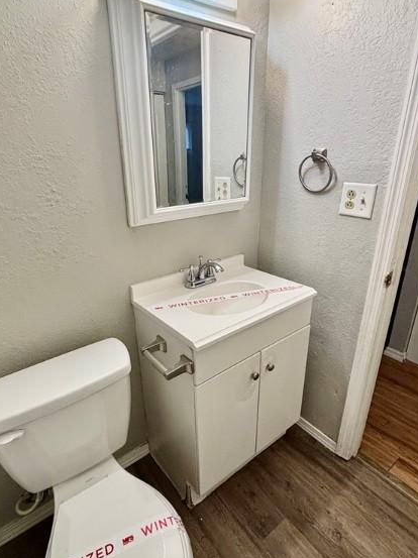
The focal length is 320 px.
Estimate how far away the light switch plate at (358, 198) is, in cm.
114.1
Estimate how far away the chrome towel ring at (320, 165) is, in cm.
122.1
